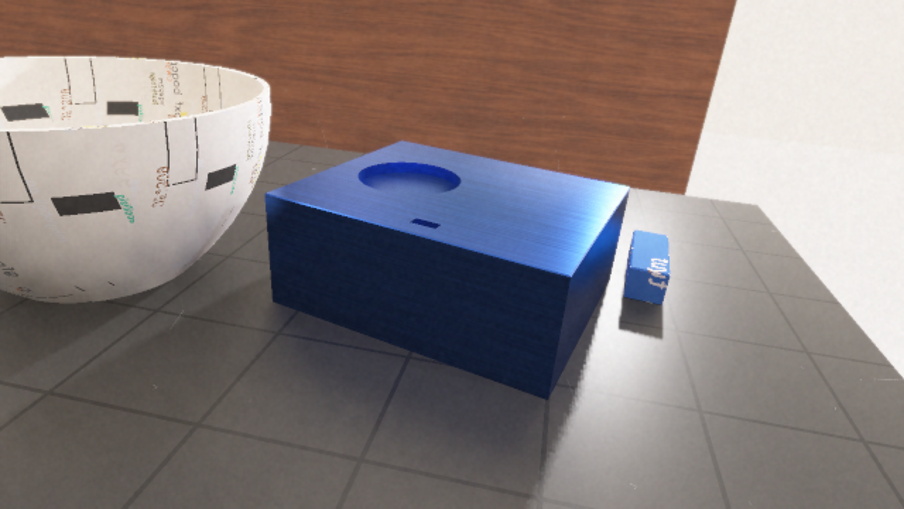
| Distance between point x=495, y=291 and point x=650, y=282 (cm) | 12 |
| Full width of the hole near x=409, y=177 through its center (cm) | 5 |
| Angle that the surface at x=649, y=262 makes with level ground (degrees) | 1 |
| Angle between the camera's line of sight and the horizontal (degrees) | 26 |
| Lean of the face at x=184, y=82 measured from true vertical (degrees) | 4 |
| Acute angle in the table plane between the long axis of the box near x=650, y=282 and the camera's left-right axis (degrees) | 72 |
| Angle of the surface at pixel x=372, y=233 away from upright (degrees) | 0 |
